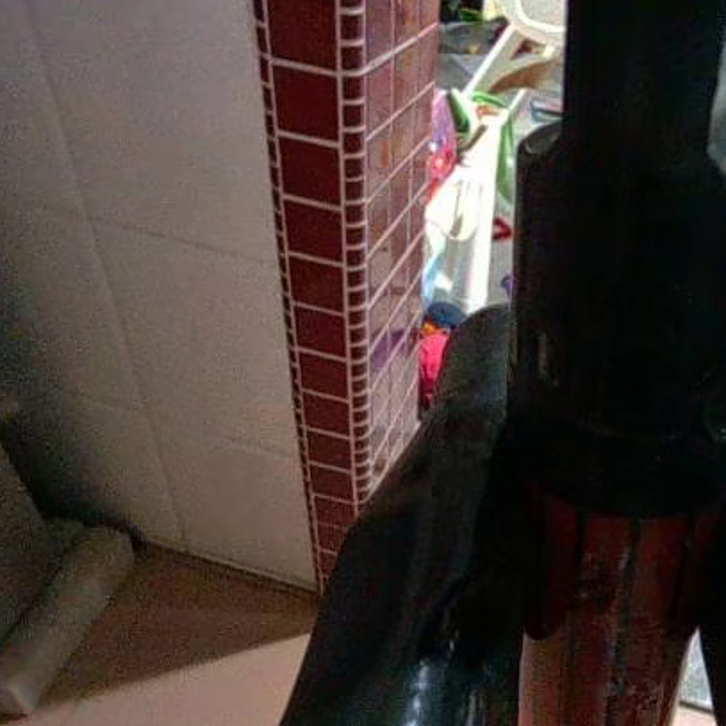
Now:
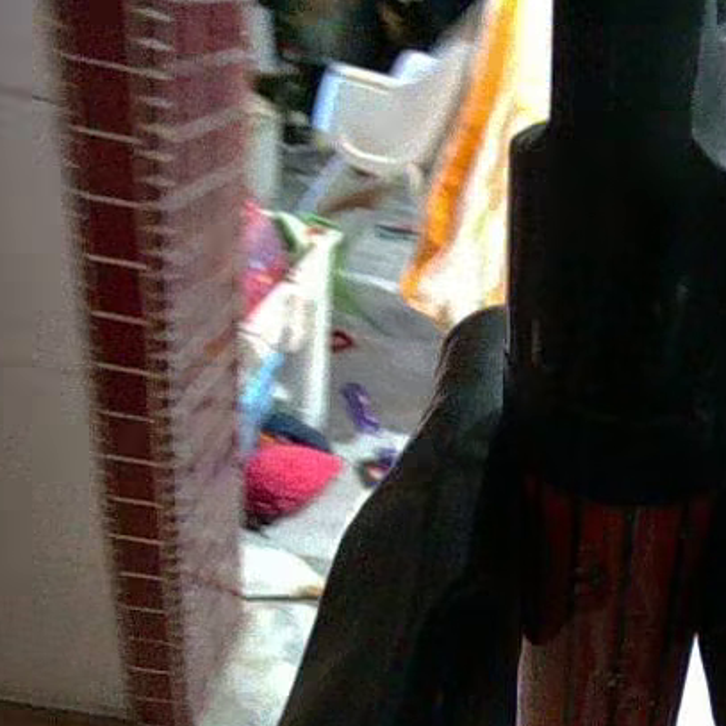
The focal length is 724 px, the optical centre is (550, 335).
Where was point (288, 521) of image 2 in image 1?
hidden
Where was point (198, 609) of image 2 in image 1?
hidden
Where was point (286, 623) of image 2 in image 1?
hidden
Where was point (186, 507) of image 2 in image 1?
[373, 401]
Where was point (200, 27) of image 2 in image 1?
out of view
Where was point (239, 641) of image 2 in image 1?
hidden
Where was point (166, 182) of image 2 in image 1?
[364, 45]
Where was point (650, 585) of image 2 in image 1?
on the gripper
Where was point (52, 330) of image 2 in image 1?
[246, 215]
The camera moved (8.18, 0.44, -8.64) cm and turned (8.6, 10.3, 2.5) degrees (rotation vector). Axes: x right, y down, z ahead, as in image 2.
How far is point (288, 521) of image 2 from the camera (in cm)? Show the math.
In image 1: hidden, so can't triangulate
Depth: about 120.2 cm
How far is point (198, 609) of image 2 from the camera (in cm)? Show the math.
In image 1: hidden, so can't triangulate
Depth: about 83.6 cm
